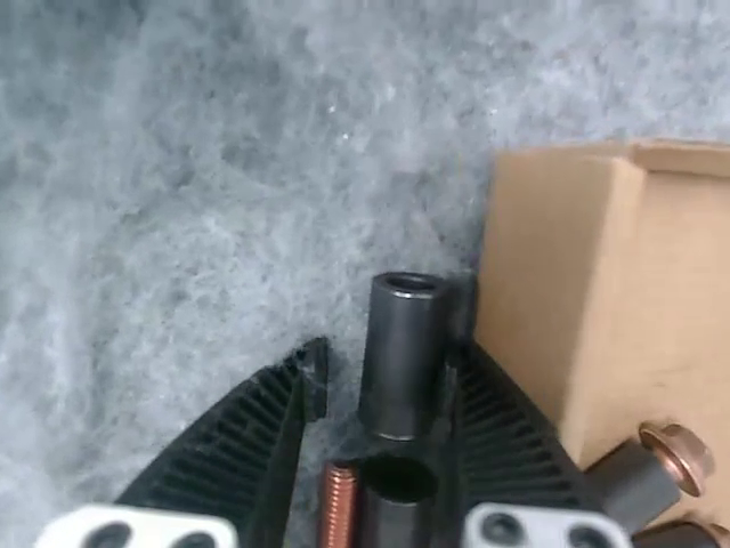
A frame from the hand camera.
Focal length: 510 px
### If you measured straight from the dark sleeve at x=402, y=332 to the spot at pixel x=143, y=407 with a ruler, what would you get? Tell me briefly.
roughly 6.0 cm

### distance from camera to the spot at pixel x=321, y=351? Tell me briefly.
Around 12.1 cm.

### Let me know the depth of the dark sleeve at x=402, y=332. Tell me briefly.
Approximately 11.4 cm.

### Need depth of the copper threaded bolt at x=338, y=502 from the camera. Tell me briefly.
Around 12.6 cm.

